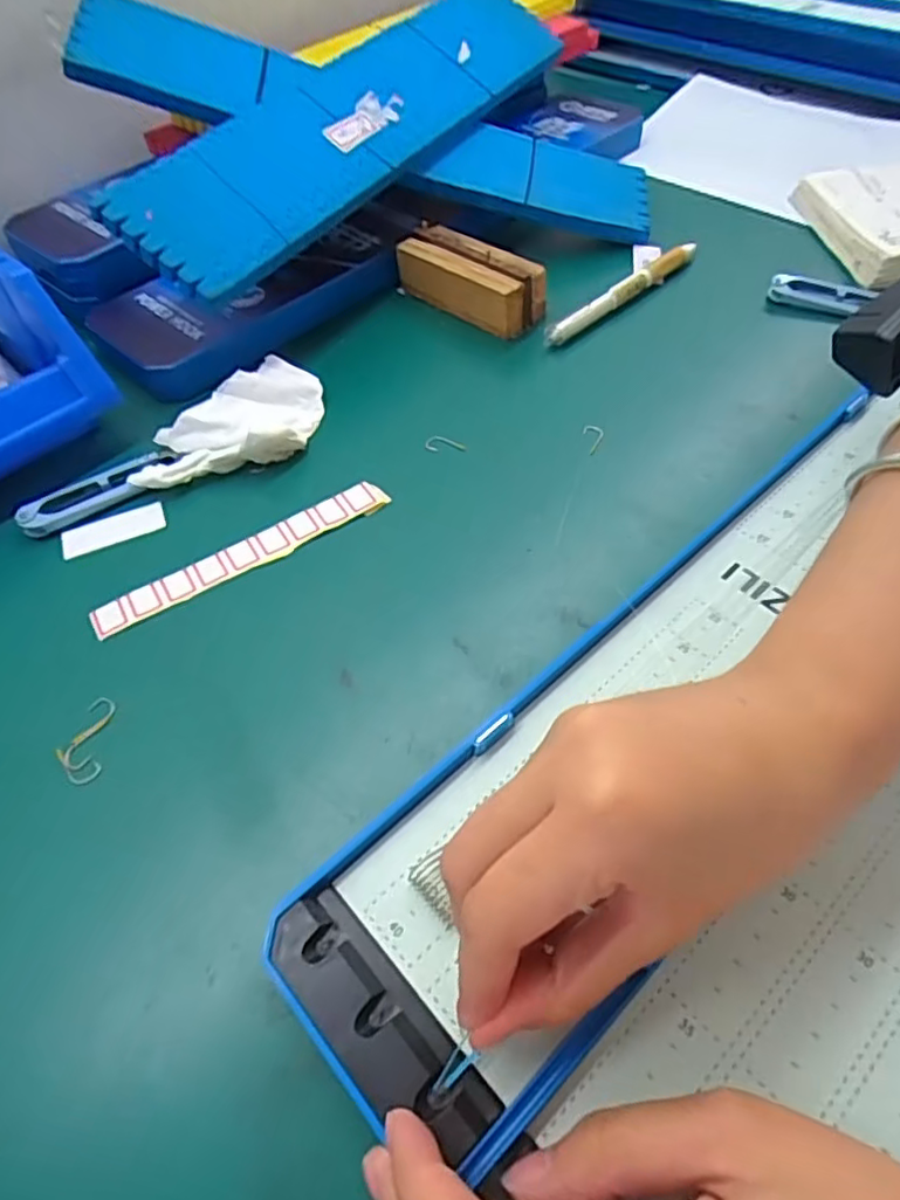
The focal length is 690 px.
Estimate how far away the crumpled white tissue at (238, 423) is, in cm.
35.8
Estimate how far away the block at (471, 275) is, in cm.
41.9
